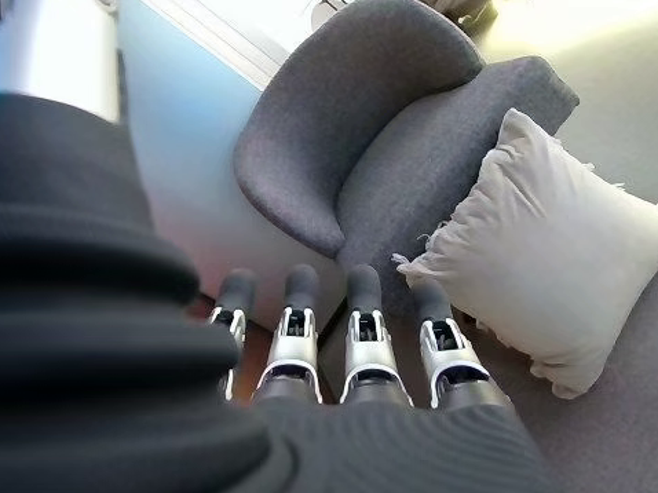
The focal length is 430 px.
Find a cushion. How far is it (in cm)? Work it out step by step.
Location: (548, 252)
Opposite edges: (492, 330), (599, 178)
Size in pixels = sqrt((599 - 492)^2 + (330 - 178)^2) = 186 px
Real size ≈ 29.8 cm
Depth = focal length * real size / size in pixels = 430 * 29.8 / 186 = 68.9 cm
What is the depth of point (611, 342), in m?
0.66
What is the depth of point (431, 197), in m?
0.80
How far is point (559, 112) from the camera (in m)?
0.81
